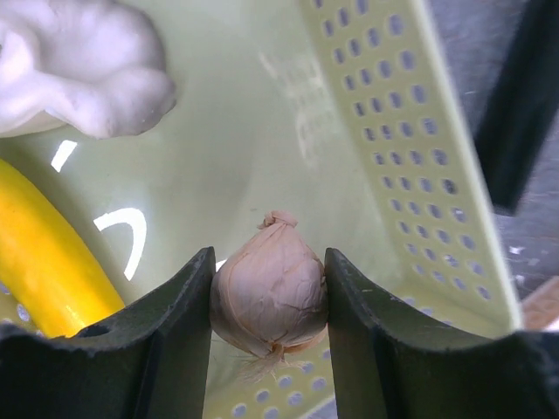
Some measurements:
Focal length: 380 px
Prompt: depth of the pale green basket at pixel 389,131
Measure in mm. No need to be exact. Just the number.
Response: 191

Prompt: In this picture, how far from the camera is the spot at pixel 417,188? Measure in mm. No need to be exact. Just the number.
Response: 193

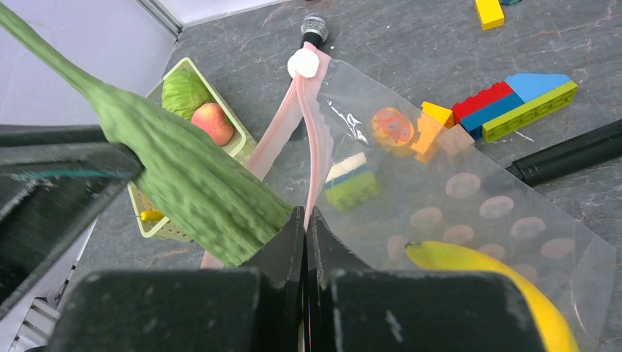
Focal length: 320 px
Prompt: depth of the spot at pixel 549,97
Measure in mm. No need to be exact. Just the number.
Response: 332

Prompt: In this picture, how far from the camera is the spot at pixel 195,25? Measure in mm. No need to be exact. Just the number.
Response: 801

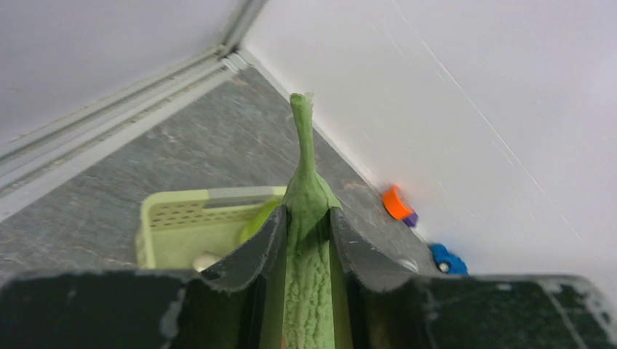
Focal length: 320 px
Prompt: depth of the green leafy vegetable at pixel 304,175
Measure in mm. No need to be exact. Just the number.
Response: 134

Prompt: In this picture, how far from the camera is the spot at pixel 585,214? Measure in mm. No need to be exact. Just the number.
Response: 524

